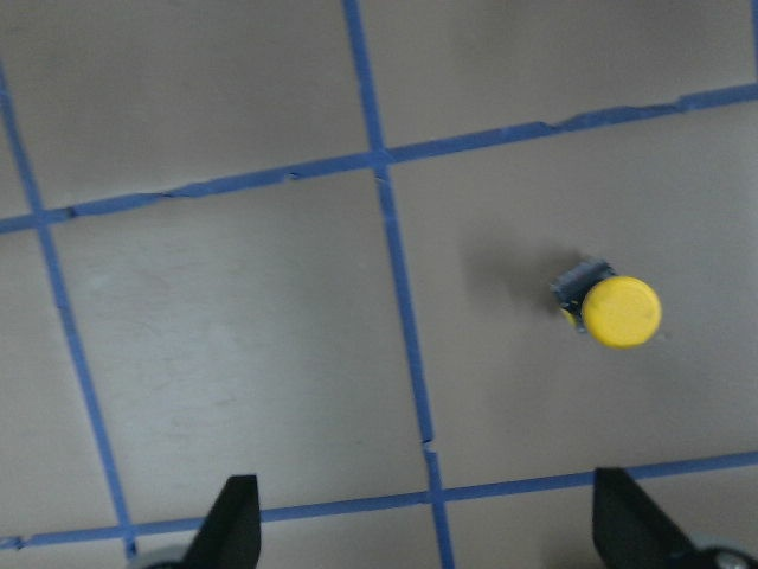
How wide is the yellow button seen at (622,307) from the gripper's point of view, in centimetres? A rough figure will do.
Something like 4 cm.

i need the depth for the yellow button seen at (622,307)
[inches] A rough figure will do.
About 11 in from the camera.

